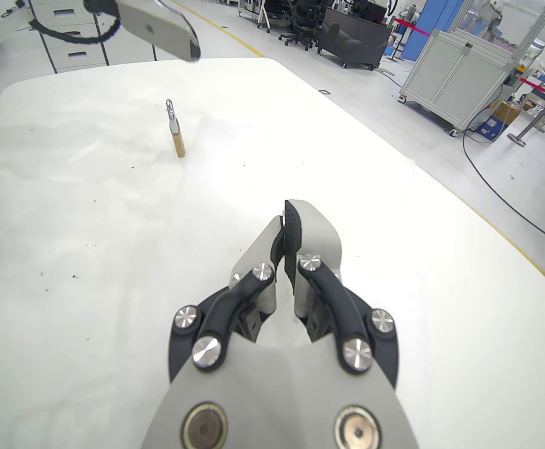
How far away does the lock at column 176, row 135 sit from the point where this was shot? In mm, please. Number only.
249
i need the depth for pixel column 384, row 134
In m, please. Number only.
2.090
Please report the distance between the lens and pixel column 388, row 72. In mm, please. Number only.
3923
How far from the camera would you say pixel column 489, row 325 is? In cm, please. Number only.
19.2
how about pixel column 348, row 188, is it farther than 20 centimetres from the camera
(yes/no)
Yes
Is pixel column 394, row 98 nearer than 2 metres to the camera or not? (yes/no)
No
